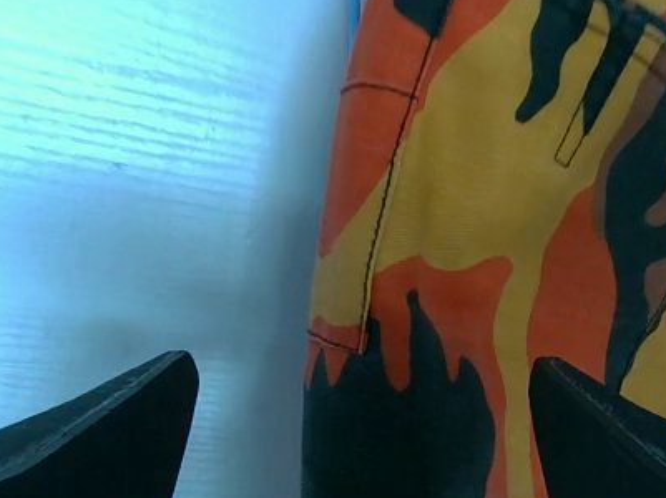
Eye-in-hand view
How far are the tips of the gripper jaws from the orange camouflage-print fabric trousers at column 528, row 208? (in m)
=> 0.071
